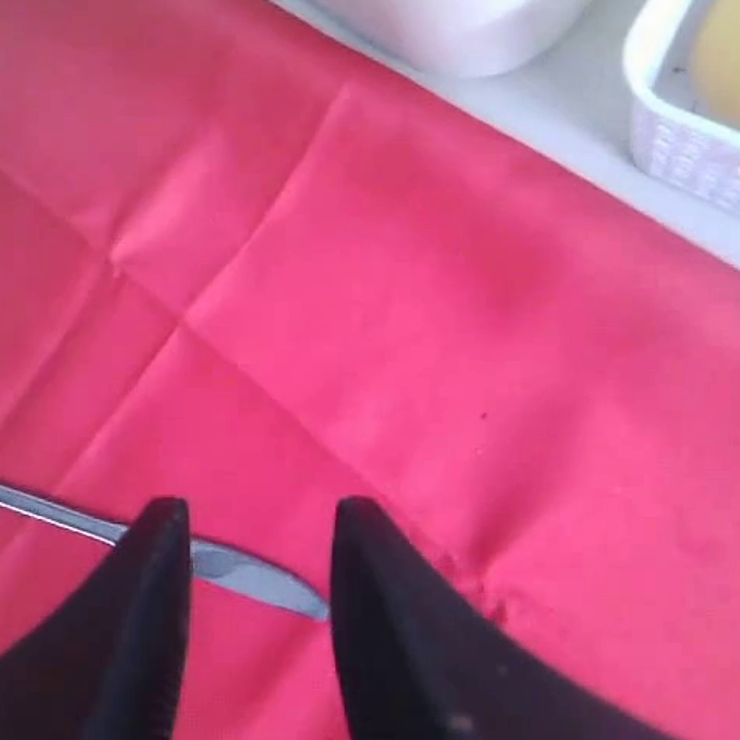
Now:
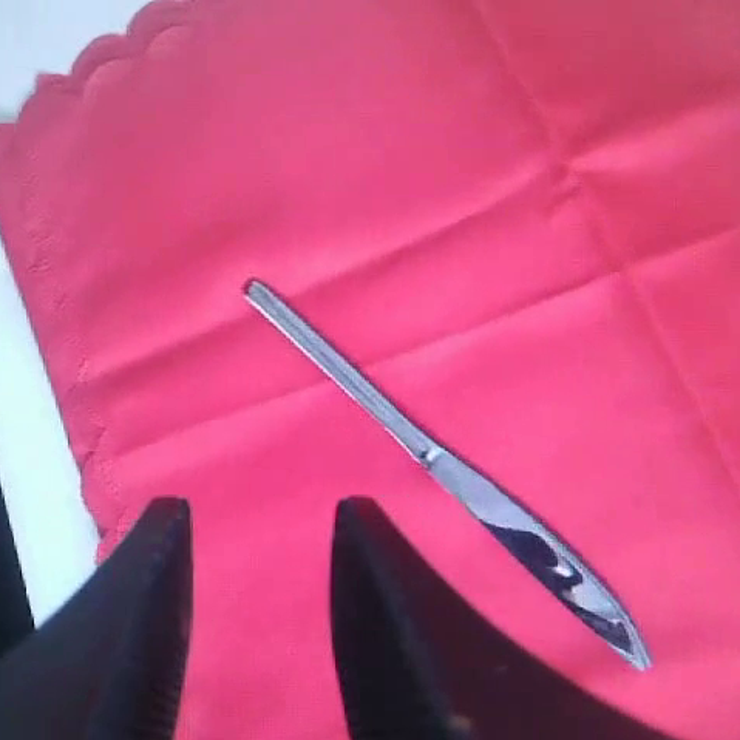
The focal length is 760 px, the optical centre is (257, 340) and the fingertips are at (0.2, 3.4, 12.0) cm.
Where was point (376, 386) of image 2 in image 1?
[65, 504]
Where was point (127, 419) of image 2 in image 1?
out of view
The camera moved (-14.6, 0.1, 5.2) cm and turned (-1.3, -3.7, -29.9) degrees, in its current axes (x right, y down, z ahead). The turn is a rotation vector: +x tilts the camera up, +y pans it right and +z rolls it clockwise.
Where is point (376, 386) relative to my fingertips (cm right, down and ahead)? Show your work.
Match in image 1: (65, 504)
Lens distortion: small
With the camera's turn undone = (65, 504) rotated by (1.3, 3.7, 29.9) degrees = (64, 382)
Disparity in x = 64 − 376 = -312 px
Pixels from centre = 64 − 257 = -193 px
Depth = (focal length × move right − pixels from centre × move ahead) ÷ disparity = (760 × (-14.6) − (-193) × 5.2) ÷ (-312) = (-11096 − (-1003.6)) ÷ (-312) = -10092.4 ÷ (-312) = 32.3 cm
Right of the camera = (x − centre x) × depth ÷ focal length = (376 − 257) × 32.3 ÷ 760 = 5.1 cm
Down from the camera = (y − centre y) × depth ÷ focal length = (386 − 340) × 32.3 ÷ 760 = 2.0 cm
Offset = (right, down, depth) − fingertips = (5.1, 2.0, 32.3) − (0.2, 3.4, 12.0) = (4.9, -1.4, 20.3) cm
Would the fingertips close on that exact spot? no
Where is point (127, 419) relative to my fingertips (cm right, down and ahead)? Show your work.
Match in image 1: out of view, so can't triangulate
Depth ≈ 35.8 cm
Right of the camera = (x − centre x) × depth ÷ focal length = (127 − 257) × 35.8 ÷ 760 = -6.1 cm
Down from the camera = (y − centre y) × depth ÷ focal length = (419 − 340) × 35.8 ÷ 760 = 3.7 cm
Offset = (right, down, depth) − fingertips = (-6.1, 3.7, 35.8) − (0.2, 3.4, 12.0) = (-6.3, 0.3, 23.8) cm
Would the fingertips close on that exact spot? no
